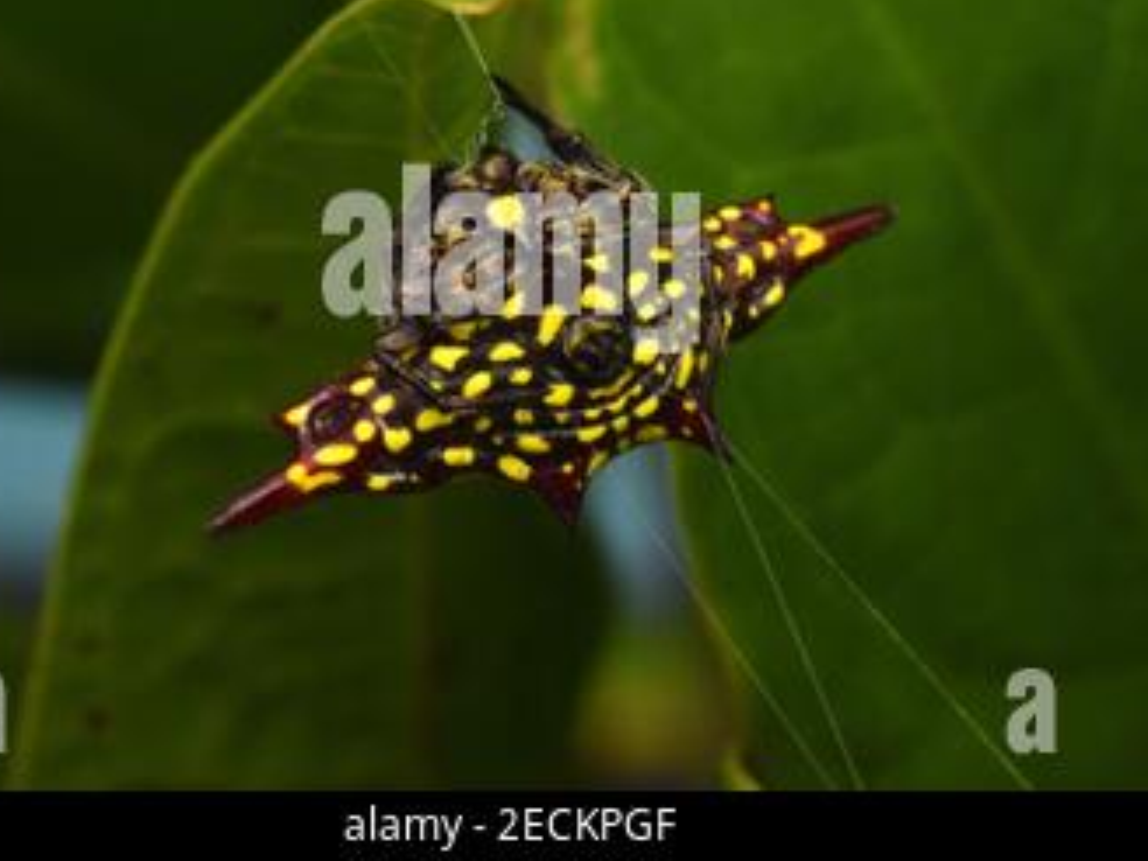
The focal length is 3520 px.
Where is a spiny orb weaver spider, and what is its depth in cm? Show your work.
Location: (554, 351)
Endpoints: (211, 526), (890, 211)
Apparent span = √((890 - 211)² + (526 - 211)²) = 749 px
True span ≈ 1.4 cm
Distance = focal length × true span / apparent span = 3520 × 1.4 / 749 = 6.6 cm
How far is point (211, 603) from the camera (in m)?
0.079
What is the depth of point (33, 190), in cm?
9.5
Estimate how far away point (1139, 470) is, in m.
0.078
